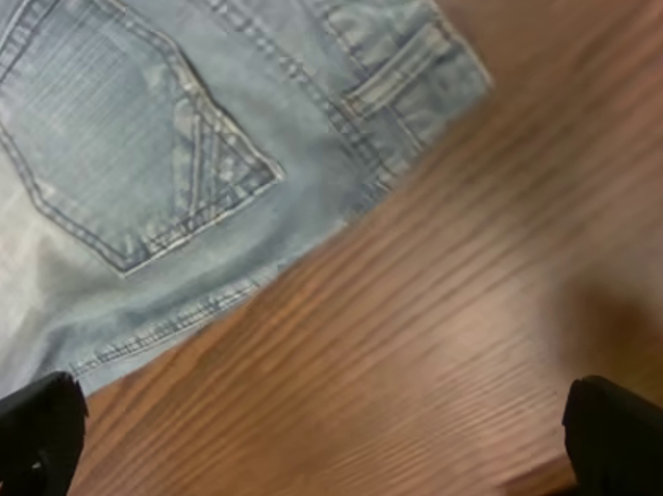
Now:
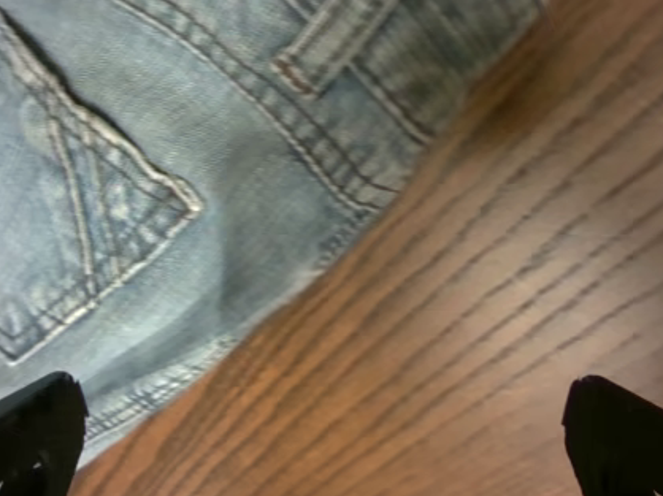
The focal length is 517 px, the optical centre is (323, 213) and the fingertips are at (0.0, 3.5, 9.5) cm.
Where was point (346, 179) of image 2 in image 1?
[375, 168]
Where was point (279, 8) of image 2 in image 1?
[351, 70]
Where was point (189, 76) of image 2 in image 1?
[287, 100]
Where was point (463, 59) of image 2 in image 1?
[446, 109]
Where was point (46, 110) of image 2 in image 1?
[194, 107]
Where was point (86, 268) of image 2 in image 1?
[190, 212]
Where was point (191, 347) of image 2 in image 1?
[257, 267]
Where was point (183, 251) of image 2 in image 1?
[261, 204]
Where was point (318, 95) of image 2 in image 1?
[365, 119]
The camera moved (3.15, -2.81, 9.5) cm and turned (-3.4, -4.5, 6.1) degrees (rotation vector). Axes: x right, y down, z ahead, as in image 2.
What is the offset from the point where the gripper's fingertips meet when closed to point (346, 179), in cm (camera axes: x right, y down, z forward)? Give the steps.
Match in image 1: (375, 168)
Lens distortion: small
Corrected for the turn = (375, 168) rotated by (3.4, 4.5, -6.1) degrees = (410, 129)
Shift in x = 410 - 346 = 64 px
Pixels from centre = 410 - 323 = 87 px
Depth = (focal length * move right - pixels from centre * move ahead) / shift = (517 * 3.15 - 87 * 9.5) / 64 = (1628.55 - 826.5) / 64 = 802.05 / 64 = 12.5 cm
Right of the camera = (x - centre x) * depth / focal length = (346 - 323) * 12.5 / 517 = 0.6 cm
Down from the camera = (y - centre y) * depth / focal length = (179 - 213) * 12.5 / 517 = -0.8 cm
From the fingertips = (right, down, depth) - fingertips = (0.6, -0.8, 12.5) - (0.0, 3.5, 9.5) = (0.6, -4.3, 3.0) cm
Would closing now pinch that exact spot? no
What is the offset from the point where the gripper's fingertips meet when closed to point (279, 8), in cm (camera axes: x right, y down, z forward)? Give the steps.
Match in image 1: (351, 70)
Lens distortion: small
Corrected for the turn = (351, 70) rotated by (3.4, 4.5, -6.1) degrees = (375, 31)
Shift in x = 375 - 279 = 96 px
Pixels from centre = 375 - 323 = 52 px
Depth = (focal length * move right - pixels from centre * move ahead) / shift = (517 * 3.15 - 52 * 9.5) / 96 = (1628.55 - 494) / 96 = 1134.55 / 96 = 11.8 cm
Right of the camera = (x - centre x) * depth / focal length = (279 - 323) * 11.8 / 517 = -1.0 cm
Down from the camera = (y - centre y) * depth / focal length = (8 - 213) * 11.8 / 517 = -4.7 cm
From the fingertips = (right, down, depth) - fingertips = (-1.0, -4.7, 11.8) - (0.0, 3.5, 9.5) = (-1.0, -8.2, 2.3) cm
Would closing now pinch that exact spot? no
